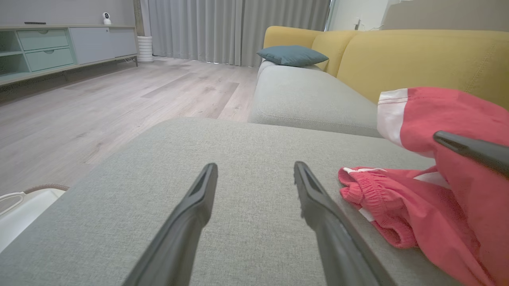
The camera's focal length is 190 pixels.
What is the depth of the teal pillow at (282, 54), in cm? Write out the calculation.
Real size: about 64.8 cm
Opposite edges: (257, 52), (328, 59)
Apparent size = sqrt((328 - 257)^2 + (59 - 52)^2) = 71 px
Depth = focal length * real size / apparent size = 190 * 64.8 / 71 = 173.4 cm
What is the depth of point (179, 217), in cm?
7.1
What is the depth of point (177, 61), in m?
3.355
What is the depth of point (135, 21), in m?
2.811
